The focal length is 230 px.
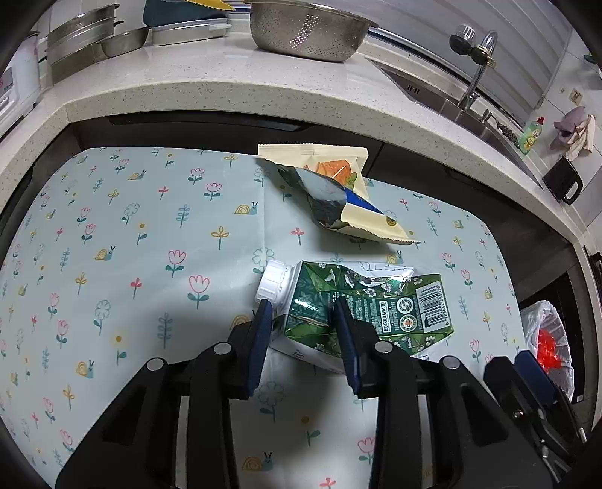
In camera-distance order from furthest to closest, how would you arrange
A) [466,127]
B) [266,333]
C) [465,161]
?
[466,127]
[465,161]
[266,333]

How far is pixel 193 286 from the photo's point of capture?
0.486ft

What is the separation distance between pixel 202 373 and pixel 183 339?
81 millimetres

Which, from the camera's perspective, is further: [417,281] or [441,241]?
[441,241]

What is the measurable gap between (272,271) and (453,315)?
17.0cm

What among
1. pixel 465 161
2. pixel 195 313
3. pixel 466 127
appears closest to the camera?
pixel 195 313

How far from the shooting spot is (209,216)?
18.3 centimetres

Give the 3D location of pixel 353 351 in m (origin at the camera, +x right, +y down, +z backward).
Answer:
(0.019, 0.040, -0.078)

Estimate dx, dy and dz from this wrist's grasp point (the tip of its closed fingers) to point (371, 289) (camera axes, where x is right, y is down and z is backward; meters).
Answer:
(0.045, -0.006, -0.012)

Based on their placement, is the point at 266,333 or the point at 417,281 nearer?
the point at 266,333

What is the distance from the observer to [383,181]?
1.072 ft

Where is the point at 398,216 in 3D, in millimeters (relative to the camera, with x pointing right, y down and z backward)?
(101, -29, -227)

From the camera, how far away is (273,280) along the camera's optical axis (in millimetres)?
128

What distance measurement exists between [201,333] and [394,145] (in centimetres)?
29.3

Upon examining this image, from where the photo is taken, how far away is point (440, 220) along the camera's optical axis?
242 millimetres

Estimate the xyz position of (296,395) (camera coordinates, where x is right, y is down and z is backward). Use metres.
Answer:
(-0.003, 0.094, -0.121)

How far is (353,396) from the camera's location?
0.126 metres

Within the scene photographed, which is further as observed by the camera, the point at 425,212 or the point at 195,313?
the point at 425,212

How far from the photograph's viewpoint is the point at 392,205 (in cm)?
23.4

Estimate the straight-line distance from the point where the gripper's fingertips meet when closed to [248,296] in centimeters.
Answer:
4.2

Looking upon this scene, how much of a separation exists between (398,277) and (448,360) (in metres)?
0.089

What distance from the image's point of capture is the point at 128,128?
0.219 meters

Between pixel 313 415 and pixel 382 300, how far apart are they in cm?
8.7

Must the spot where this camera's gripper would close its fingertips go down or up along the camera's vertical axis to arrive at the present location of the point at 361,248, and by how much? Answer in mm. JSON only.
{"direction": "up", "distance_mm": 31}

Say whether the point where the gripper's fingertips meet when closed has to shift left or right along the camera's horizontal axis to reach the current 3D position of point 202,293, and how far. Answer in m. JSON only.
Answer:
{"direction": "left", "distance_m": 0.068}

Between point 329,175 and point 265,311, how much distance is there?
0.138 m

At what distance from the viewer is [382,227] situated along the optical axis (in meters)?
0.157
